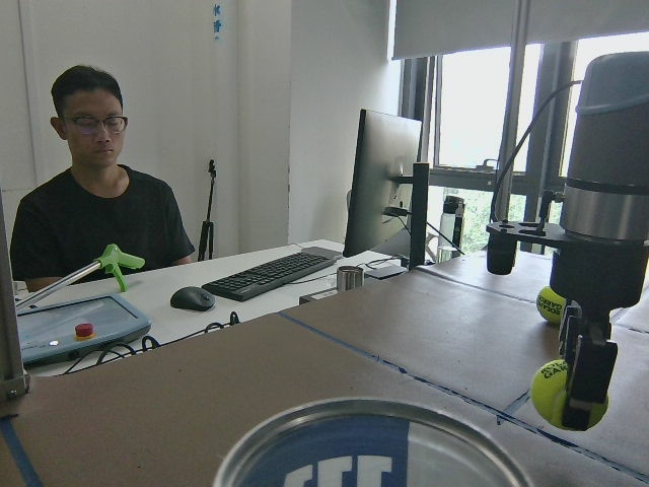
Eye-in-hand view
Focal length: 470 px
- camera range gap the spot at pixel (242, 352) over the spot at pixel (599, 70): 31.2 centimeters
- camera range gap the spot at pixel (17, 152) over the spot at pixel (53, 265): 90.6 centimeters
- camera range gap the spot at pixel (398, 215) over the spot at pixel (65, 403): 73.3 centimeters
